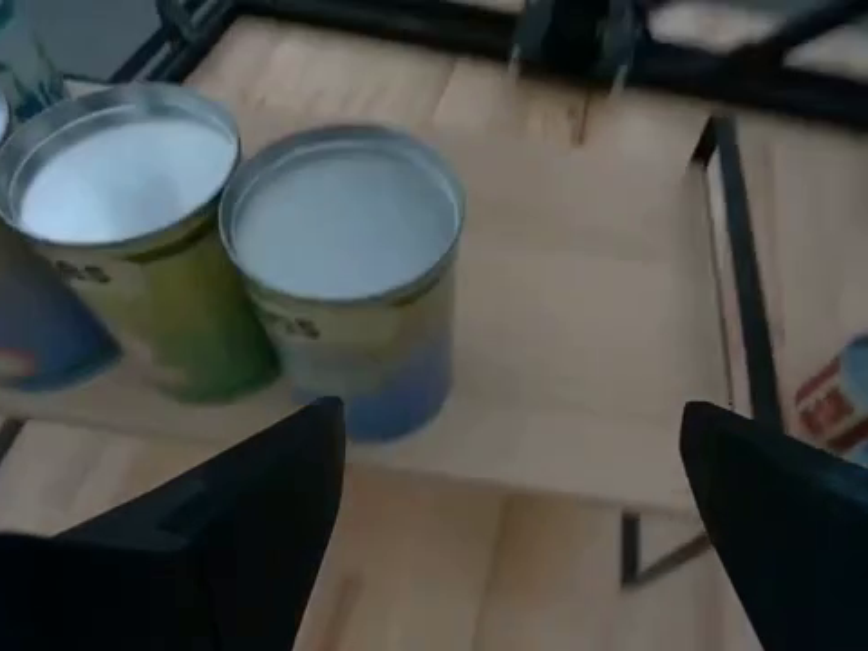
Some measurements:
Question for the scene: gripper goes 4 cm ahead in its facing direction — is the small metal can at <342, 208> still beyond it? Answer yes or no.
Yes
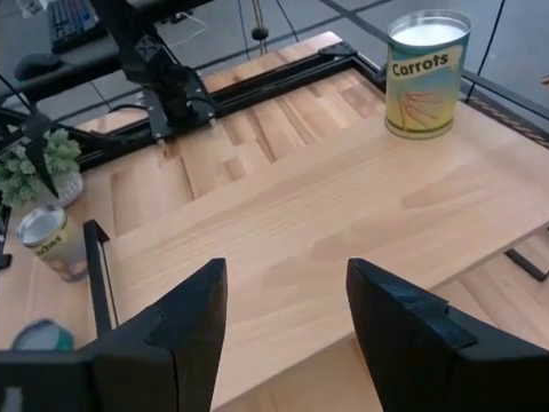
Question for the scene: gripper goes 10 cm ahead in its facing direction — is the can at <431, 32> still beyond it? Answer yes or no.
Yes
